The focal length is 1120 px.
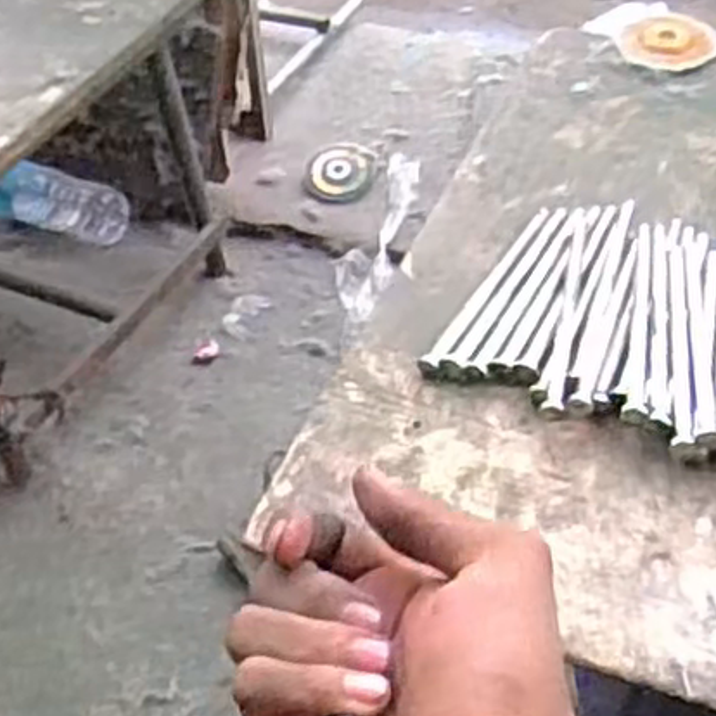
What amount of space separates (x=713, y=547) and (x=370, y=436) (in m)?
0.217

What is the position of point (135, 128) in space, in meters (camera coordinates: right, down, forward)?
(-0.281, -0.291, 1.442)

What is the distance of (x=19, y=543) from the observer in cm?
119.5

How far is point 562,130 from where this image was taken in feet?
2.898

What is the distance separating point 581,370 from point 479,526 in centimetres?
39.0

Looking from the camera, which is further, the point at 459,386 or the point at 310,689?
the point at 459,386

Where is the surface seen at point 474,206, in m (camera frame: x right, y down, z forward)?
(0.088, -0.114, 0.835)

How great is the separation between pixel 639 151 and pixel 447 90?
29.65 inches

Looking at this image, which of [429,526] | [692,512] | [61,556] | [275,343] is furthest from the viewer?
[275,343]

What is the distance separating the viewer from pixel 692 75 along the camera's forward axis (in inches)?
36.03

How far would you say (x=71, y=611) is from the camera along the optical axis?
1.131 meters

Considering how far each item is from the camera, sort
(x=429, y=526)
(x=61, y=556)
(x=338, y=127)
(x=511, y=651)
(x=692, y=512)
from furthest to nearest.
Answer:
(x=338, y=127)
(x=61, y=556)
(x=692, y=512)
(x=429, y=526)
(x=511, y=651)

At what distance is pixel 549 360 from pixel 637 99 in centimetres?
30.4

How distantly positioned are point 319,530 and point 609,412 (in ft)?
1.211

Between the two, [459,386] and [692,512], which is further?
[459,386]

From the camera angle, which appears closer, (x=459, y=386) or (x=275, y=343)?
(x=459, y=386)

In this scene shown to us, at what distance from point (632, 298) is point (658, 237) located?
0.067 m

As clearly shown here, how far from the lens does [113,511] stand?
3.994 feet

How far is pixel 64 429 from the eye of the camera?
1.263 meters

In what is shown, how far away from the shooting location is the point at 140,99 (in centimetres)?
142.7

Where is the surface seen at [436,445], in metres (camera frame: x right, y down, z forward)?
(0.049, 0.054, 0.697)

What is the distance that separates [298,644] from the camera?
1.052ft

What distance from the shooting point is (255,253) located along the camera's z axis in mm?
1430
